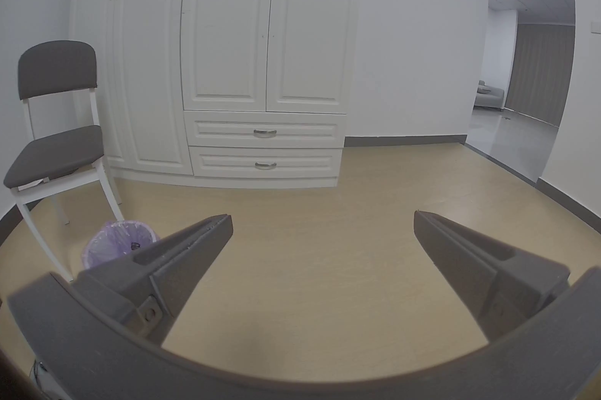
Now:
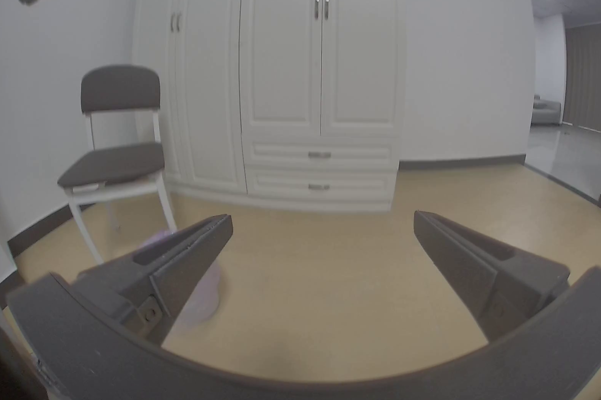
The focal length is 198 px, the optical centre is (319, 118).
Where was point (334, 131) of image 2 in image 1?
[280, 108]
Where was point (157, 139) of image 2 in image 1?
[96, 121]
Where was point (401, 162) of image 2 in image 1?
[347, 139]
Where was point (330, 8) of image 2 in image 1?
out of view
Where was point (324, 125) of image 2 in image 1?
[270, 102]
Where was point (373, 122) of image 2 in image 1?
[320, 100]
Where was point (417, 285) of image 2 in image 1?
[364, 259]
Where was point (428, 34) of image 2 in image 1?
[382, 14]
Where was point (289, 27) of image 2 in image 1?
out of view
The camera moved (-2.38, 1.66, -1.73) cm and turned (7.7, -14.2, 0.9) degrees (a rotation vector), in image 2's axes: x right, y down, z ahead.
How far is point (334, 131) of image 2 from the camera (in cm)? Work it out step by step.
Same point in image 1: (280, 108)
Lens distortion: small
Without the rotation = (280, 108) rotated by (-7.7, 14.2, -0.9) degrees = (330, 135)
Parallax in x = 330 - 334 = -4 px, too small to triangulate
Depth ≈ 93.6 cm
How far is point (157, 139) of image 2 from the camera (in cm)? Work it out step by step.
Same point in image 1: (96, 121)
Lens distortion: too large to triangulate
Depth ≈ 77.5 cm
